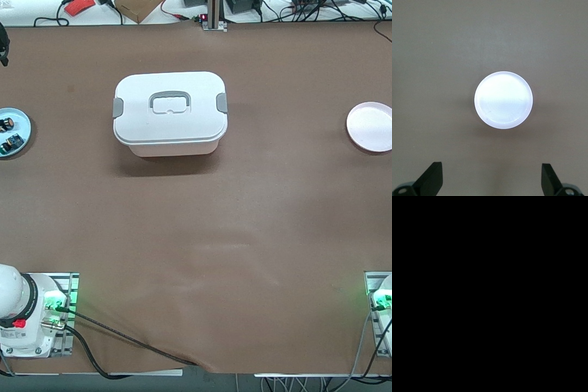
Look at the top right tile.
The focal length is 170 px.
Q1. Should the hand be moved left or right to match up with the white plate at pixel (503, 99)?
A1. right

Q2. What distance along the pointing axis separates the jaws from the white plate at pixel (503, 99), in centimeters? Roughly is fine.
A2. 39

